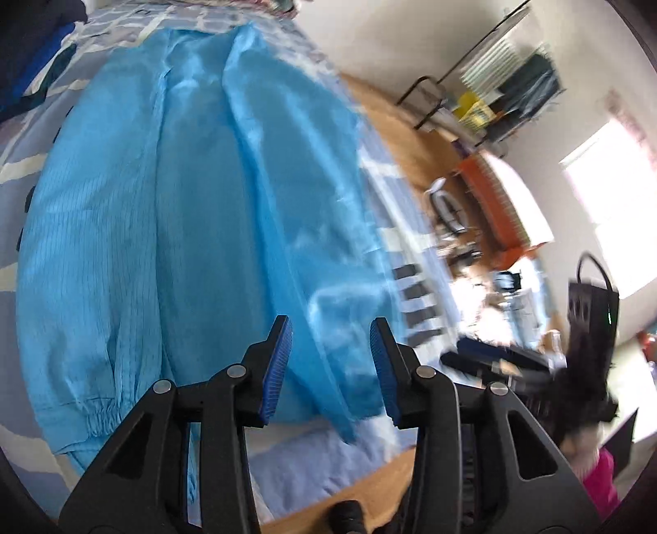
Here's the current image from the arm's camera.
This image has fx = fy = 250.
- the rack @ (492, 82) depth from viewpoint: 1.253 metres
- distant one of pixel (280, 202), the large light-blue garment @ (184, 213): pixel (280, 202)
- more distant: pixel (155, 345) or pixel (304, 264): pixel (304, 264)
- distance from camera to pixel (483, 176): 1.233 metres
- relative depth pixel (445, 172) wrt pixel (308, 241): 1.209 metres
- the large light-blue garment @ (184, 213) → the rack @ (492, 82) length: 2.208 metres
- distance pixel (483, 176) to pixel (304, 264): 1.462 metres
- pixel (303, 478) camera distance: 0.161 metres
